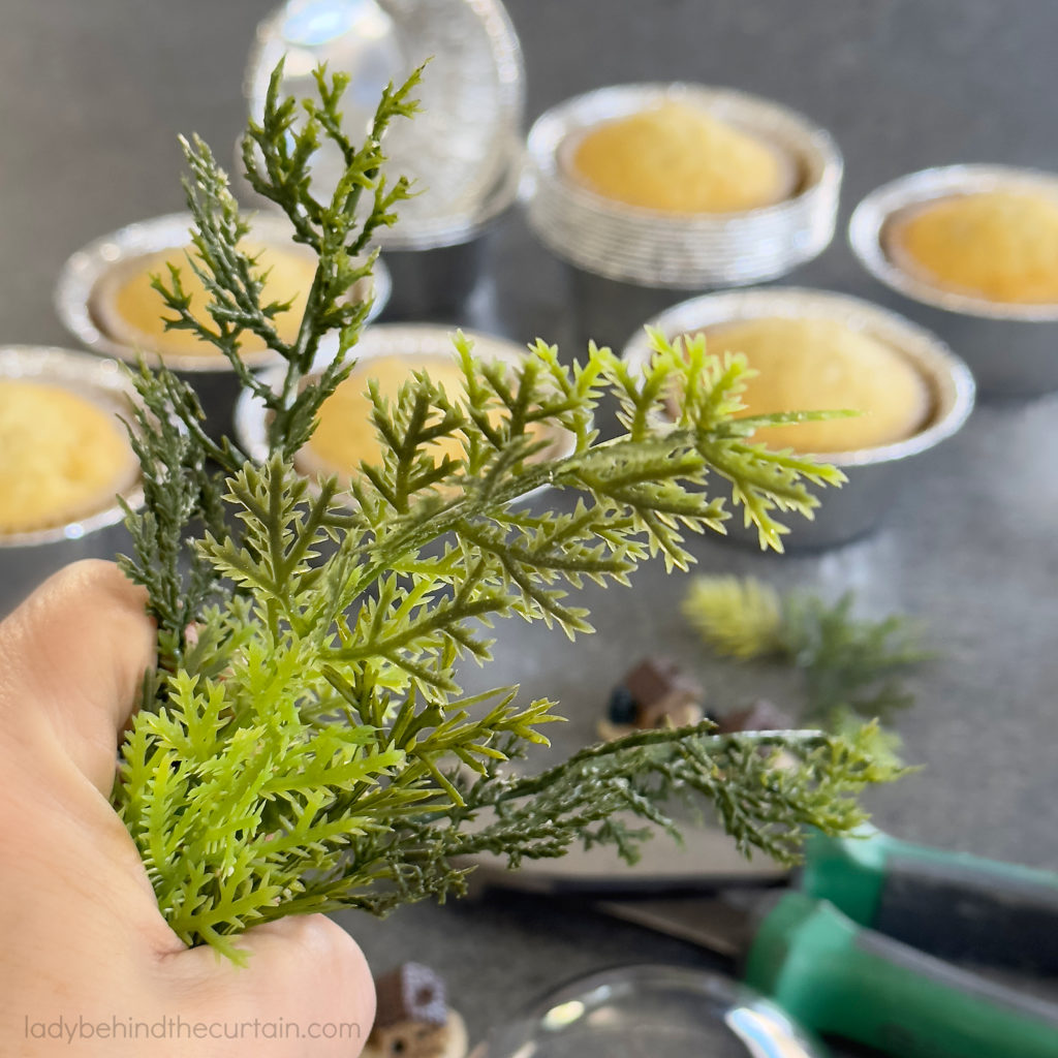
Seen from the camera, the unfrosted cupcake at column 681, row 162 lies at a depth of 54.0 cm.
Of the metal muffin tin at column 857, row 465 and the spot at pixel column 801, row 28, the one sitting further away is the spot at pixel column 801, row 28.
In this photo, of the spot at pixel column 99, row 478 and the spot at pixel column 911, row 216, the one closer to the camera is the spot at pixel column 99, row 478.
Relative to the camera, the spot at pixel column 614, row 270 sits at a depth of 50.1 cm.
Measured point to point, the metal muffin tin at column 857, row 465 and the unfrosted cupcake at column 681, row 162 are 13.6 cm apart.
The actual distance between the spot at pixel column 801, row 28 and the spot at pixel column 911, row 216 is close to 16.0 cm.
